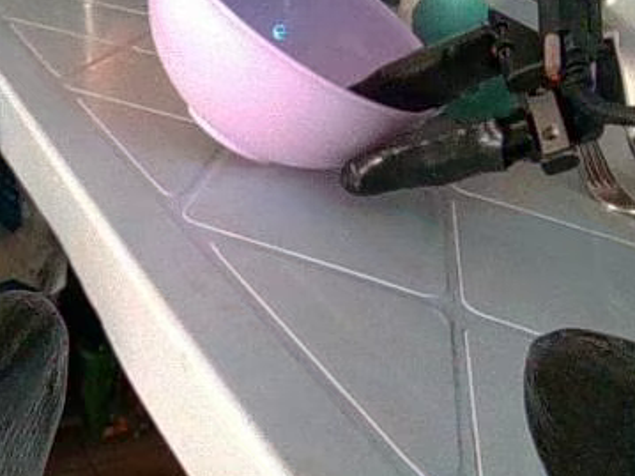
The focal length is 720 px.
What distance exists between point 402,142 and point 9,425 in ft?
0.783

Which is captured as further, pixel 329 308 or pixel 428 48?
pixel 428 48

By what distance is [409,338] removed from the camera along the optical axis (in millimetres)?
231

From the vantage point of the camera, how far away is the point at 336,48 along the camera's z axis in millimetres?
375

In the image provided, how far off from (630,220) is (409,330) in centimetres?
18.0

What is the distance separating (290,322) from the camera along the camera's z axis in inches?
8.93

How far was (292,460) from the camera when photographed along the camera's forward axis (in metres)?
0.175

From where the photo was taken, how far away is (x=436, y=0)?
15.48 inches

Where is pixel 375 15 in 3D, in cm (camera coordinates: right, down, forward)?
(2.8, -11.0, 37.0)

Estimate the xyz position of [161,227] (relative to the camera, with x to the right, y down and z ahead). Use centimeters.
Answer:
(-5.9, -0.4, 26.8)

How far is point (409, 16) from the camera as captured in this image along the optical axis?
1.367 ft

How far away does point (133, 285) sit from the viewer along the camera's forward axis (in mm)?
242

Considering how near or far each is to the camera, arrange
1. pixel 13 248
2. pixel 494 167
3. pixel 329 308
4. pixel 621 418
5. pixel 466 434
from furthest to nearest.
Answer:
pixel 13 248 > pixel 494 167 > pixel 329 308 > pixel 466 434 > pixel 621 418

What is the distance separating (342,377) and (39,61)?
0.315 metres

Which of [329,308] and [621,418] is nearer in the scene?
[621,418]

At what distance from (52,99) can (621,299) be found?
11.26 inches

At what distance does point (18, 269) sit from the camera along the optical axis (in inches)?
30.24

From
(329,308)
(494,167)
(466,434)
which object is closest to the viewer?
(466,434)

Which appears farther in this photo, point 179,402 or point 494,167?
point 494,167

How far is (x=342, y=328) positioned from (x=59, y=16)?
1.325ft

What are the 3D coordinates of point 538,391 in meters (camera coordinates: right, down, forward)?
(0.030, 0.021, 0.099)

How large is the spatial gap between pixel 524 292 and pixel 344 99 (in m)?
0.098

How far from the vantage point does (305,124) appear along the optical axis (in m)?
0.286
